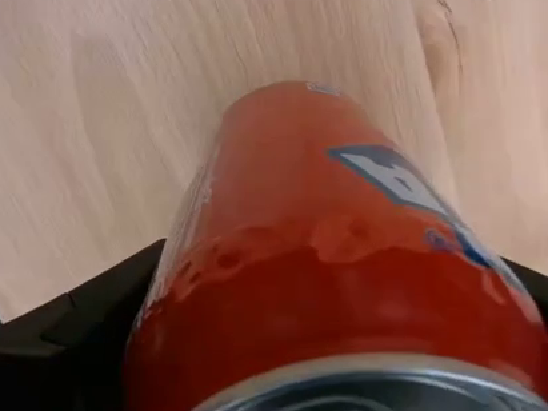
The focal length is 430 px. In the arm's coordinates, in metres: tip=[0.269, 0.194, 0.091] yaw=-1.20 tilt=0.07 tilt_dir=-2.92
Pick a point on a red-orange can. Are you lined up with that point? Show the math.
Red-orange can: at (343, 270)
Where the gripper would land: (303, 173)
Error right in the image ≈ -0.001 m
Error up in the image ≈ 0.027 m, ignoring height (the point only appears below the landing spot because of the viewpoint)
Image right, in the arm's axes = (cos(yaw), sin(yaw)) = (cos(-1.20), sin(-1.20)) = (0.362, -0.932)
Image up, in the arm's axes = (-sin(yaw), cos(yaw)) = (0.932, 0.362)
Move = error right × image right + error up × image up = -0.001 × (0.362, -0.932) + 0.027 × (0.932, 0.362) = (0.025, 0.011) m
Goal = tip + move = (0.269, 0.194) + (0.025, 0.011) = (0.294, 0.205) m
Length of the move = √(0.025² + 0.011²) = 0.027 m
Lined up (within 0.02 m)? 0.027 ≥ 0.02, so no
